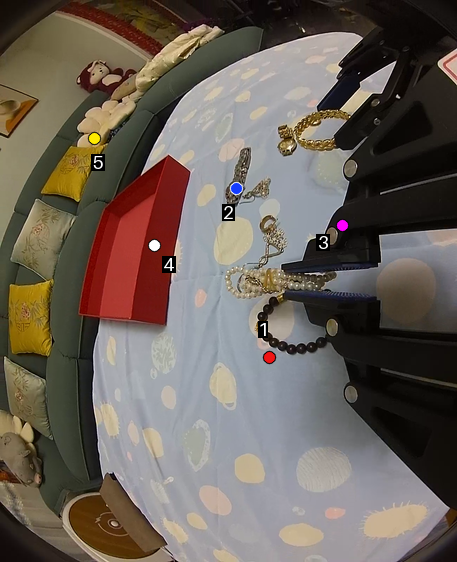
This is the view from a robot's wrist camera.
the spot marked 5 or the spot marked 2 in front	The spot marked 2.
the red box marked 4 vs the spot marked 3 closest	The spot marked 3.
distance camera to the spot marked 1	0.170 m.
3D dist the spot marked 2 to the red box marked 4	0.119 m.
